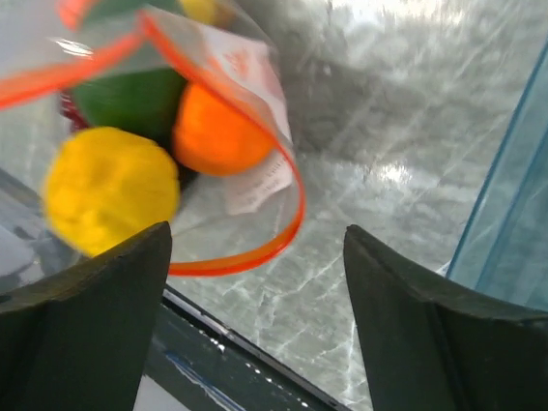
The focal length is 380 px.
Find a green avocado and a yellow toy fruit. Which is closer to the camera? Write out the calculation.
Green avocado: at (137, 102), depth ~ 19.1 cm
Yellow toy fruit: at (111, 187), depth ~ 17.0 cm
Compare the depths: 17.0 < 19.1
Answer: yellow toy fruit
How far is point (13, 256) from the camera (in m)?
0.596
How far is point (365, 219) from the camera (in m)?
0.264
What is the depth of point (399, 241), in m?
0.255
